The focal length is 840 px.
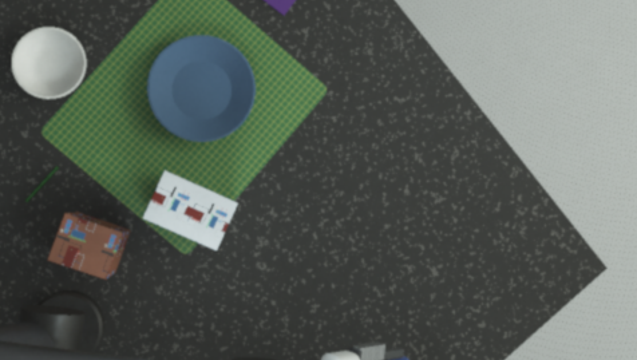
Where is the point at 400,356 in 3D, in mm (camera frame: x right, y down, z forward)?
(111, 238, 1147)

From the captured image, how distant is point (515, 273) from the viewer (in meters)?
1.29

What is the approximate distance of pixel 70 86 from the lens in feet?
3.91

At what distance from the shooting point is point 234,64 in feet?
4.03

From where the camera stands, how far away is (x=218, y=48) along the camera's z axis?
1.22 metres

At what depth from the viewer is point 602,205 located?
6.832 feet

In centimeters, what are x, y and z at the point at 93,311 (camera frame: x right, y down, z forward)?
(-31.2, 18.1, 117.0)

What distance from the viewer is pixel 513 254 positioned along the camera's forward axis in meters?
1.29

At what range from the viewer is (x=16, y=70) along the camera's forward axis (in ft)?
3.85

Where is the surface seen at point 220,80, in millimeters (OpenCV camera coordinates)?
(-144, -145, 1234)

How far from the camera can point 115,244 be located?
1.09 m

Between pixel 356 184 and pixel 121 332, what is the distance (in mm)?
403

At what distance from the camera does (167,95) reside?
1219 millimetres
